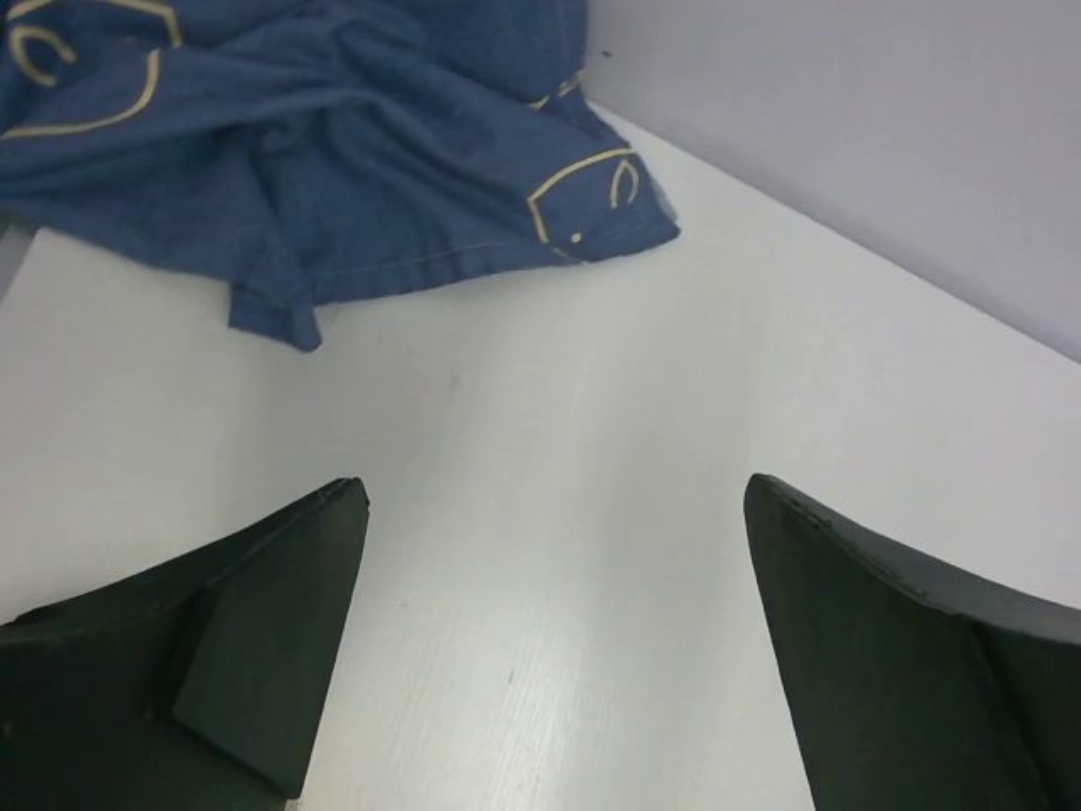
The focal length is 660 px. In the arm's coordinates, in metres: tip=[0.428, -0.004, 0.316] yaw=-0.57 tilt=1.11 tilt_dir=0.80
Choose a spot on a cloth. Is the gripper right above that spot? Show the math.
Cloth: at (313, 152)
Where the gripper would land: (382, 524)
Offset right in the picture ≈ -0.059 m
Offset up in the picture ≈ 0.237 m
Picture right, in the arm's axes = (cos(yaw), sin(yaw)) = (cos(-0.57), sin(-0.57)) = (0.842, -0.540)
Picture up, in the arm's axes = (-sin(yaw), cos(yaw)) = (0.540, 0.842)
Move = offset right × picture right + offset up × picture up = -0.059 × (0.842, -0.540) + 0.237 × (0.540, 0.842) = (0.078, 0.231) m
New position = tip + move = (0.428, -0.004) + (0.078, 0.231) = (0.506, 0.227) m
Length of the move = √(0.078² + 0.231²) = 0.244 m
Lined up (within 0.02 m)? 0.244 ≥ 0.02, so no
